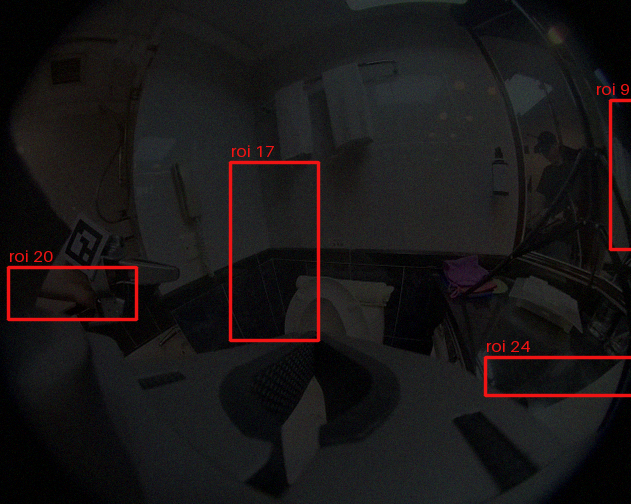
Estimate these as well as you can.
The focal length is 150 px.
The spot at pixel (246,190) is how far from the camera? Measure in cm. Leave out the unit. 66.5
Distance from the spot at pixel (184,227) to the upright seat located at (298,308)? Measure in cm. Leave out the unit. 52.9
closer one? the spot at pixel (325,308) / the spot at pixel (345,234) spot at pixel (325,308)
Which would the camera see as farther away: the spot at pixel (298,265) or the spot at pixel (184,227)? spot at pixel (298,265)
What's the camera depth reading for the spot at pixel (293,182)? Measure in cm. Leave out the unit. 64.7
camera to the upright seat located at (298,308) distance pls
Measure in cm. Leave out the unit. 58.6
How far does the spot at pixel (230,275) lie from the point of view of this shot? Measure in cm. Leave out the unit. 61.1
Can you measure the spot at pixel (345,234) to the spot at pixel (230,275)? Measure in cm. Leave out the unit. 54.0
